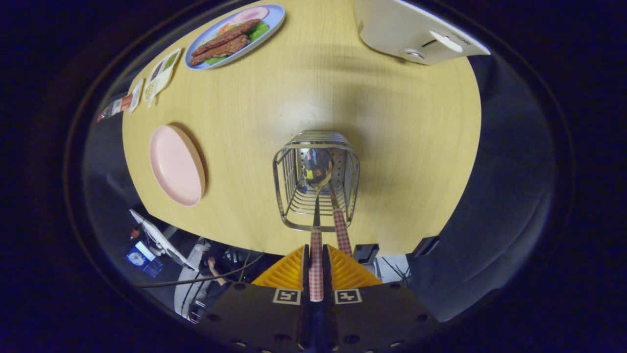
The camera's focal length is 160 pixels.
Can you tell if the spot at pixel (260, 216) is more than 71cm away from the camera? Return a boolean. false
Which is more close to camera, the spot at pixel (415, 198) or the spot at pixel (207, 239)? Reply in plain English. The spot at pixel (415, 198) is closest.
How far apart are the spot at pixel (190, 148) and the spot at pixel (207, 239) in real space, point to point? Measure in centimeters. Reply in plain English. The distance is about 194.2cm.
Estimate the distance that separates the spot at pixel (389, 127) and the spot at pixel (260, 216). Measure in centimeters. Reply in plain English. Approximately 30.3cm.
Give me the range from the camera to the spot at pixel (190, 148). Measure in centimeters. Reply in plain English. Roughly 21.1cm from the viewpoint.
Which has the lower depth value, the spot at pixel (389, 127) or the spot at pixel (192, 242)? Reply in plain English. The spot at pixel (389, 127), it seems.
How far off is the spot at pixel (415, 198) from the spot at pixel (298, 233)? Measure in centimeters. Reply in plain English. Roughly 25.4cm.
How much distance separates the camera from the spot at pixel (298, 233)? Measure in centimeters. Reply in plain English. That's 32.2cm.
